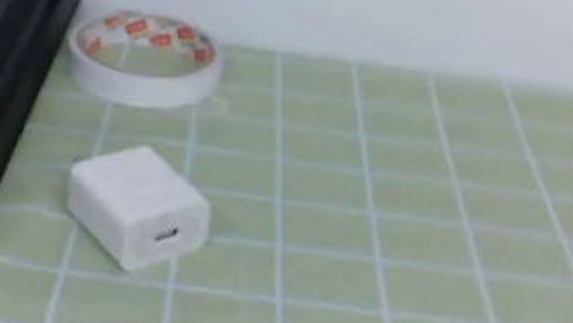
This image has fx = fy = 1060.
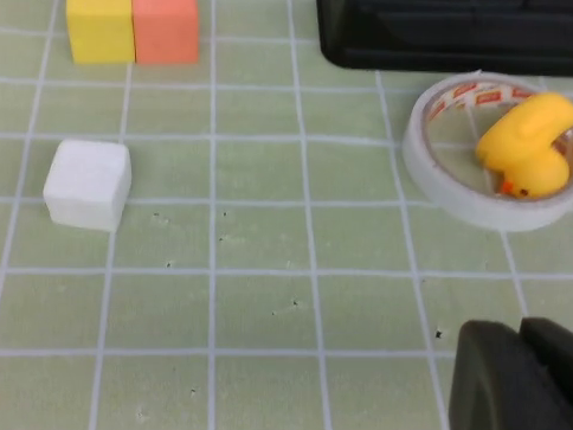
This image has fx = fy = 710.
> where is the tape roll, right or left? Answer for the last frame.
right
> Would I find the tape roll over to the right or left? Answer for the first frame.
left
